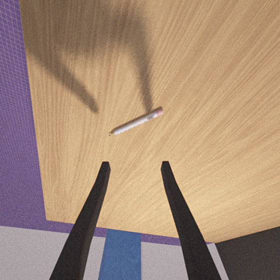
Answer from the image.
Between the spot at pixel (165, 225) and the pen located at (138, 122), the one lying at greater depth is the spot at pixel (165, 225).
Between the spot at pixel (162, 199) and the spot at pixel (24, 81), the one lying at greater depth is the spot at pixel (24, 81).
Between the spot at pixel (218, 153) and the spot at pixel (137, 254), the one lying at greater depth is the spot at pixel (137, 254).
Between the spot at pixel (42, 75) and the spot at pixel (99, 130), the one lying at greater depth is the spot at pixel (99, 130).
